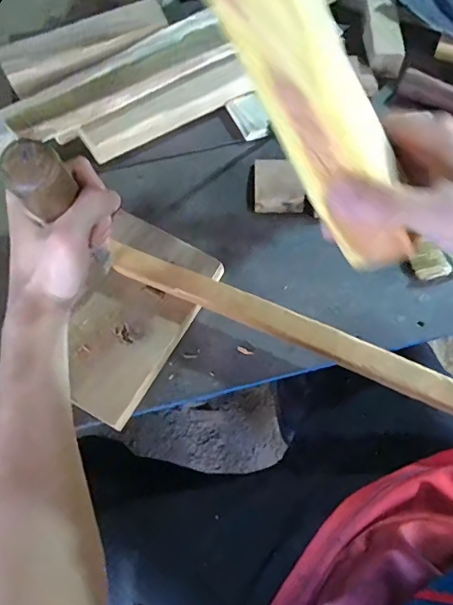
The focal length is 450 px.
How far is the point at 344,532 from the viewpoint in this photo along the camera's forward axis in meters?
0.369

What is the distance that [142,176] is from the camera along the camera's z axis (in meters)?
0.574

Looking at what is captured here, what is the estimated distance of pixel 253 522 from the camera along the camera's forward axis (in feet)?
1.409

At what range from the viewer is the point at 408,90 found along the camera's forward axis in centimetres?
60.4

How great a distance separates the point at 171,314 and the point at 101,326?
0.073 metres

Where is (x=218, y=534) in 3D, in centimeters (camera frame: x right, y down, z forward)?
(-0.7, 22.1, 42.1)

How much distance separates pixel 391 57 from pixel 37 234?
55.6 cm

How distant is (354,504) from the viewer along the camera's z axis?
38.5 cm

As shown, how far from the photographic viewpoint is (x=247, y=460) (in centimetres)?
109.9

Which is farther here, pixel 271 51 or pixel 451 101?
pixel 451 101

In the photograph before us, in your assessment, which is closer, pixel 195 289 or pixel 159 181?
pixel 195 289

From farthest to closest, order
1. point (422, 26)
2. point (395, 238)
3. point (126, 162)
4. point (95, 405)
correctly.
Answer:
1. point (422, 26)
2. point (126, 162)
3. point (95, 405)
4. point (395, 238)

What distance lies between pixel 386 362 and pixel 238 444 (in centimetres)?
79.1

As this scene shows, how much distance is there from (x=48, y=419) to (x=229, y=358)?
0.681 feet

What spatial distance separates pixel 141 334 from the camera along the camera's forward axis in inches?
17.88

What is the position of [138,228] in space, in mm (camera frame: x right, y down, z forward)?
(-103, -86, 523)

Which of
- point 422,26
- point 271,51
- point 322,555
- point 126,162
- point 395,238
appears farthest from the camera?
point 422,26

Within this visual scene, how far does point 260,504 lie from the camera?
0.437m

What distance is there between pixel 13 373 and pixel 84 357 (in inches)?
6.15

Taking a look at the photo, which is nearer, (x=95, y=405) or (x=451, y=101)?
(x=95, y=405)

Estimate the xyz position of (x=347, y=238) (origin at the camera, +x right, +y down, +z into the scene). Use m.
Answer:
(0.067, -0.035, 0.249)

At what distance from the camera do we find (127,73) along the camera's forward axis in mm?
696

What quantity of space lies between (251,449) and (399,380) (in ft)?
2.564
